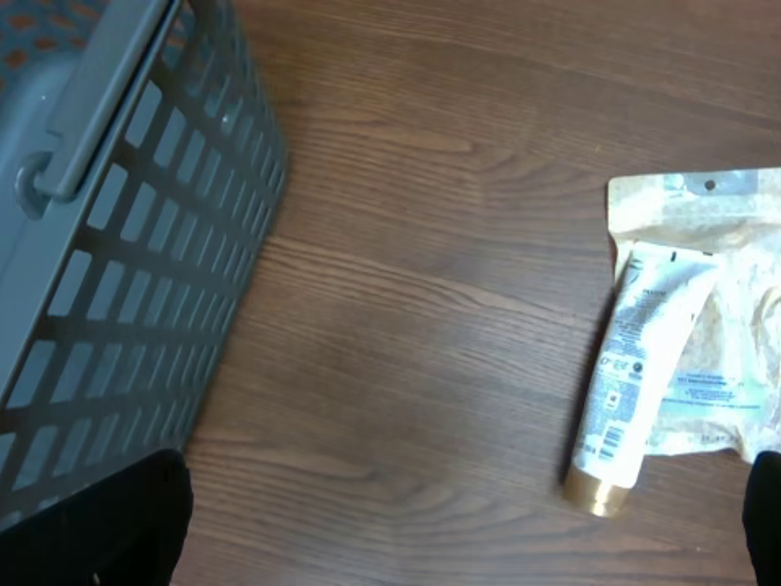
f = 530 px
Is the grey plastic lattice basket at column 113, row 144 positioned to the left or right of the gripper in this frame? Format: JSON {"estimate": "left"}
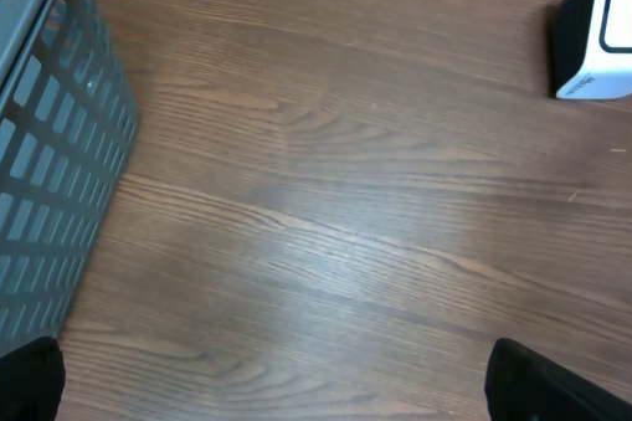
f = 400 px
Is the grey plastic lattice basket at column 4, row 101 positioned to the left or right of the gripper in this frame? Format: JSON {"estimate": "left"}
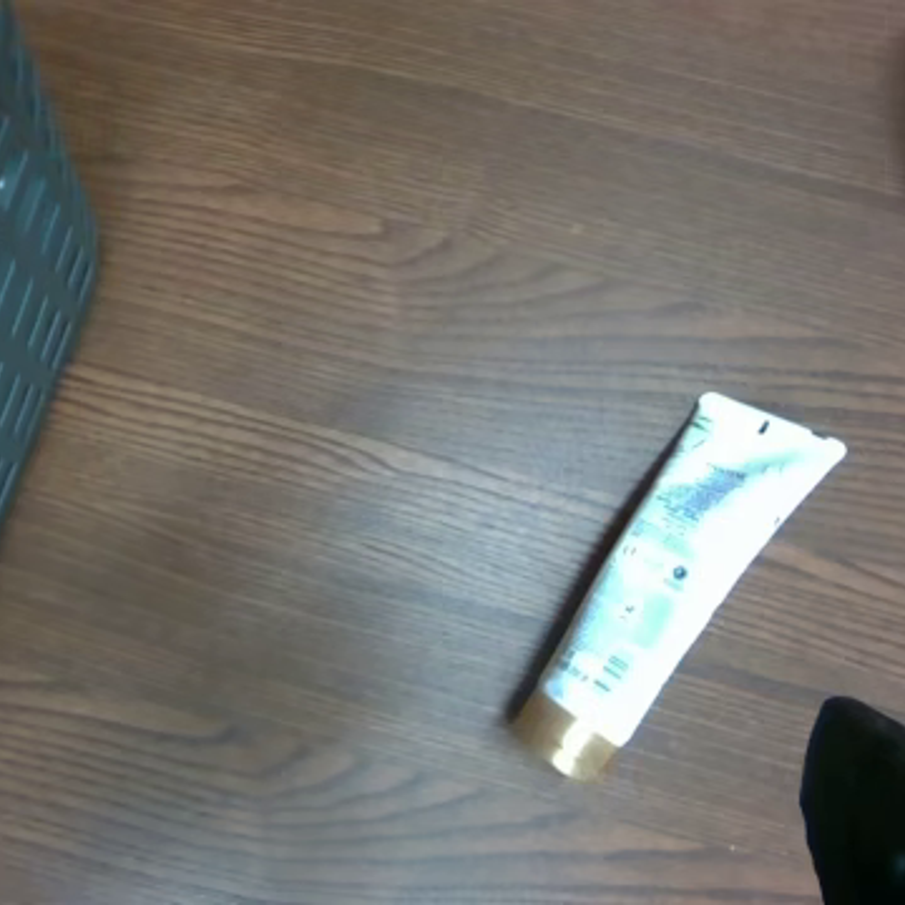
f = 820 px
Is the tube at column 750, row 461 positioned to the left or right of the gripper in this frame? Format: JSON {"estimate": "right"}
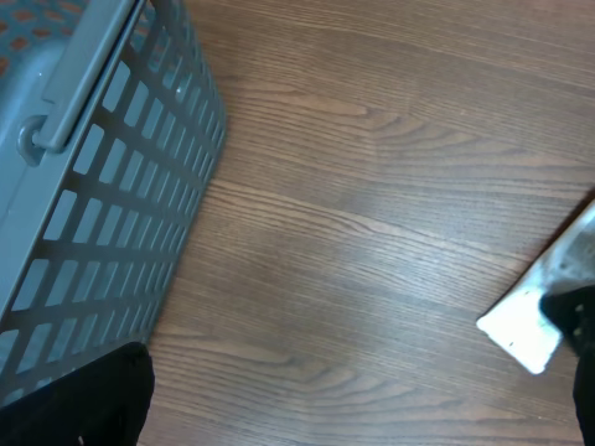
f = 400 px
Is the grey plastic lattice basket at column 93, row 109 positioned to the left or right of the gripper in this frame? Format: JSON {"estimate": "left"}
